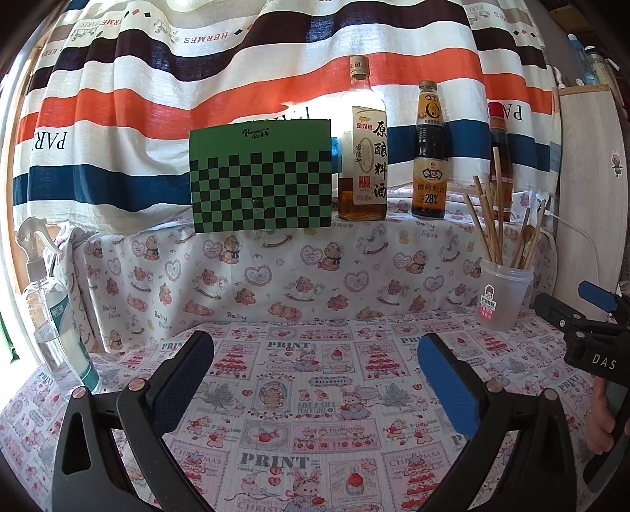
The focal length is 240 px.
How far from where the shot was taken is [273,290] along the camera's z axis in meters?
0.33

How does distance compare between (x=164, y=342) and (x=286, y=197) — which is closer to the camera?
(x=286, y=197)

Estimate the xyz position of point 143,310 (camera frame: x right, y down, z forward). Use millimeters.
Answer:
(-289, 81, 333)

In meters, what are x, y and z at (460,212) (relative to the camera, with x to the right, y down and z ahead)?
(0.305, -0.106, 0.430)

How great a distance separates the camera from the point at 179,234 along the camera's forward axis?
0.999ft

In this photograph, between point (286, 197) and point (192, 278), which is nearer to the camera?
point (286, 197)

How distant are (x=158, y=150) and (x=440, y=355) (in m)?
0.42

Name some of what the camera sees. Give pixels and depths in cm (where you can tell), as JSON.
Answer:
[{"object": "green checkered box", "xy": [261, 175], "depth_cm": 26.5}, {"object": "spray bottle", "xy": [51, 311]}, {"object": "printed tablecloth", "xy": [315, 397], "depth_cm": 21.3}, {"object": "dark sauce bottle", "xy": [430, 165], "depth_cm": 33.1}]

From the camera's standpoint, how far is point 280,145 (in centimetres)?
25.4

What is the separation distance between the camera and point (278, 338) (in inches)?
12.44

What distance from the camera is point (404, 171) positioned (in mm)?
382

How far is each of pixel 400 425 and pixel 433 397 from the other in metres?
0.05

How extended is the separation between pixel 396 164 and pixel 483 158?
0.508ft

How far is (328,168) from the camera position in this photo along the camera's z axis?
0.880ft

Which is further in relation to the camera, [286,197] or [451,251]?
[451,251]

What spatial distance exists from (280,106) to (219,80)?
0.385ft

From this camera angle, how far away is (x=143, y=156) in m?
0.27

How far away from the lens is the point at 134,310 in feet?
1.09
